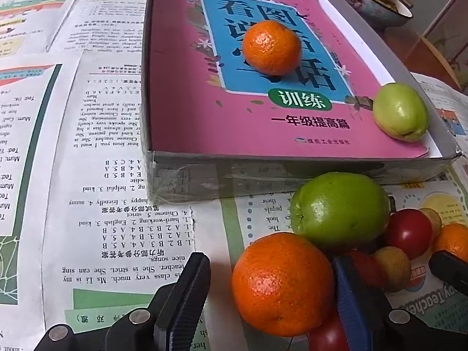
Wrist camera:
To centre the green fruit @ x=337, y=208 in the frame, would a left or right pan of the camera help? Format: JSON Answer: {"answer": "right"}
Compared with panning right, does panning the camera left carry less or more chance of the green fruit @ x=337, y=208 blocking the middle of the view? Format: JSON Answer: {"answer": "less"}
